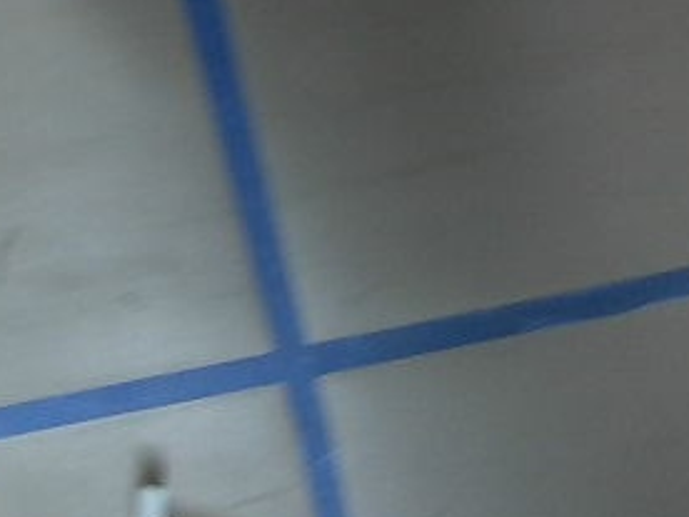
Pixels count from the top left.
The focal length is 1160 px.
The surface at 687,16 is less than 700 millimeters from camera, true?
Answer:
Yes
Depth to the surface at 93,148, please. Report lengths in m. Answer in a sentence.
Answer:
The camera is separated from the surface at 93,148 by 0.298 meters.
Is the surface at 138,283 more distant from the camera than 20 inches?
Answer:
No
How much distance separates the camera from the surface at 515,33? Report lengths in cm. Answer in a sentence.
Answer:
From the lens, the surface at 515,33 is about 30.4 centimeters away.
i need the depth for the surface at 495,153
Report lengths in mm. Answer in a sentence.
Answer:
The surface at 495,153 is at a depth of 316 millimeters.
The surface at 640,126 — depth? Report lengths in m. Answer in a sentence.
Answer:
The surface at 640,126 lies at roughly 0.319 meters from the camera.
